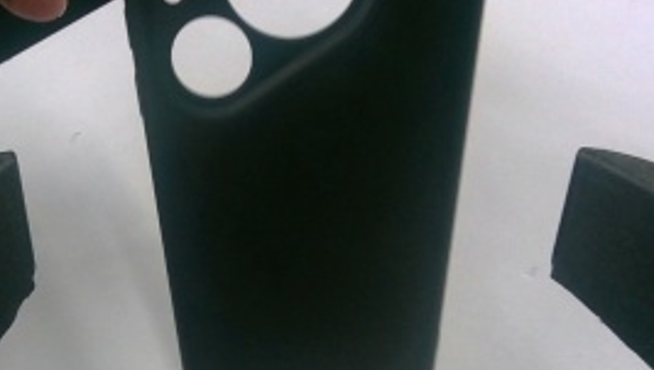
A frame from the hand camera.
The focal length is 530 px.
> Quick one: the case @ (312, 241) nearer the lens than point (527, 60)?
yes
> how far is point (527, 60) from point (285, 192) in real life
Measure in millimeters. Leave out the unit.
223
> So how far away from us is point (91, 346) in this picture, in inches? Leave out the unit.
9.0
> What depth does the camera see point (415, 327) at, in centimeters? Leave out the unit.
14.1
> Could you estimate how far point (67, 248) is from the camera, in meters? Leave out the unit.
0.270
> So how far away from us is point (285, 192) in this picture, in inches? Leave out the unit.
4.8
